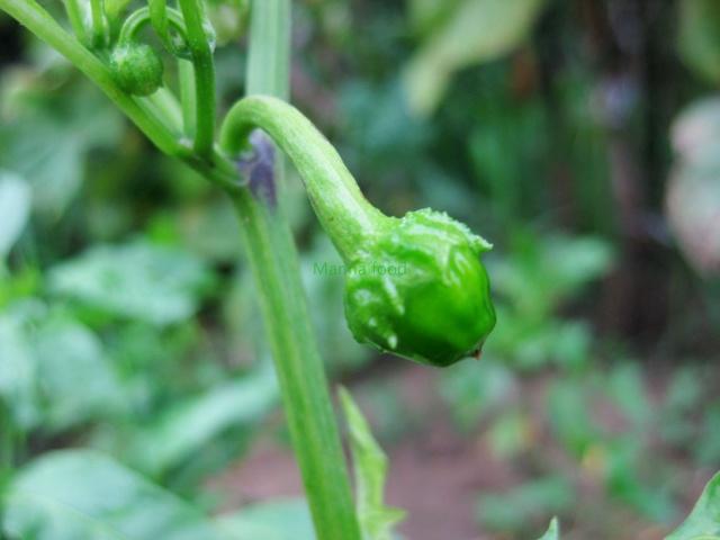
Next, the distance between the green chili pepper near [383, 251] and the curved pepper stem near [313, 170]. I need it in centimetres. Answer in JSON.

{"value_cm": 0.9}

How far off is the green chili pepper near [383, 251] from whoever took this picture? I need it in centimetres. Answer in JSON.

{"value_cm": 10.4}

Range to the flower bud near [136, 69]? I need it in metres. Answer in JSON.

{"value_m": 0.114}

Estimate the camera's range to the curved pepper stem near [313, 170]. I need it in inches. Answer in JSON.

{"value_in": 4.2}

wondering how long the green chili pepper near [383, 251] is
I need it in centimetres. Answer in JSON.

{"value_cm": 2.7}

